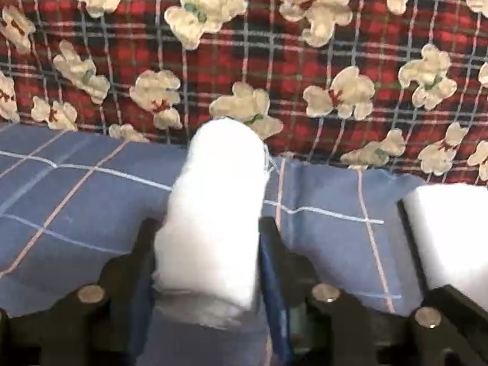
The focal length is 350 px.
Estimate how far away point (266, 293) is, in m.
0.09
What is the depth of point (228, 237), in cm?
10.1
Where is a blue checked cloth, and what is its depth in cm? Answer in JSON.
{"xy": [12, 222], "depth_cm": 24.3}
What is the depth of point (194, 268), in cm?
9.3
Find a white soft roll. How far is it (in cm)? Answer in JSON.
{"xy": [207, 240], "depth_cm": 9.9}
